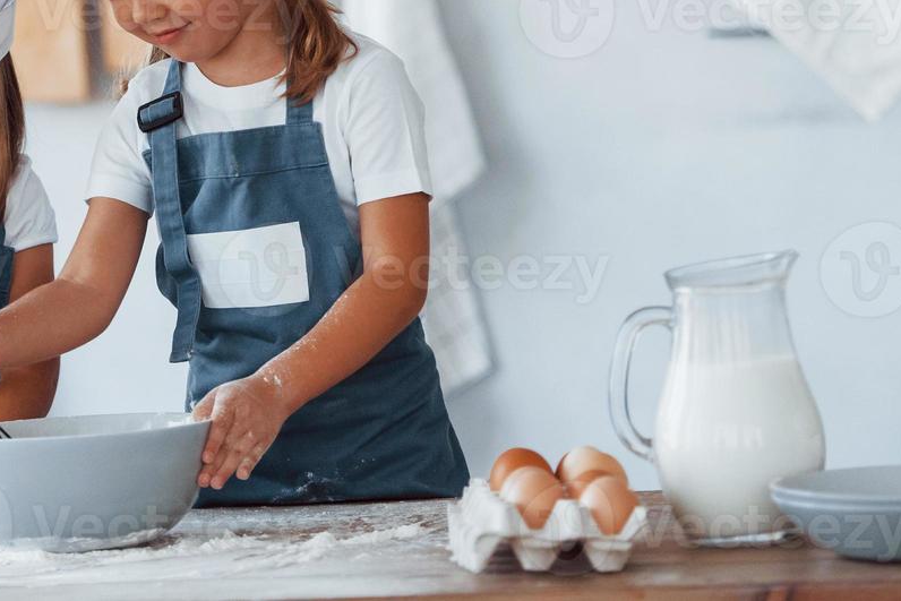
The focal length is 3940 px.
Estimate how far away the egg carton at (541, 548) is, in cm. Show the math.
Edge pixels: (448, 506), (642, 538)
True size ≈ 15.9 cm
Apparent size = √((642 - 448)² + (538 - 506)²) = 197 px
Distance from the camera = focal length · true size / apparent size = 3940 · 15.9 / 197 = 318.0 cm
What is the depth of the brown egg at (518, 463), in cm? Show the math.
Edge pixels: (487, 481), (547, 460)
True size ≈ 5.3 cm
Apparent size = √((547 - 487)² + (481 - 460)²) = 64 px
Distance from the camera = focal length · true size / apparent size = 3940 · 5.3 / 64 = 326.3 cm
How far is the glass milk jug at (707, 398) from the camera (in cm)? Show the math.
Edge pixels: (720, 259), (720, 546)
True size ≈ 23.7 cm
Apparent size = 546 - 259 = 287 px
Distance from the camera = focal length · true size / apparent size = 3940 · 23.7 / 287 = 325.4 cm
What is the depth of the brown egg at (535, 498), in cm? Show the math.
Edge pixels: (509, 474), (549, 518)
True size ≈ 4.8 cm
Apparent size = √((549 - 509)² + (518 - 474)²) = 59 px
Distance from the camera = focal length · true size / apparent size = 3940 · 4.8 / 59 = 320.5 cm
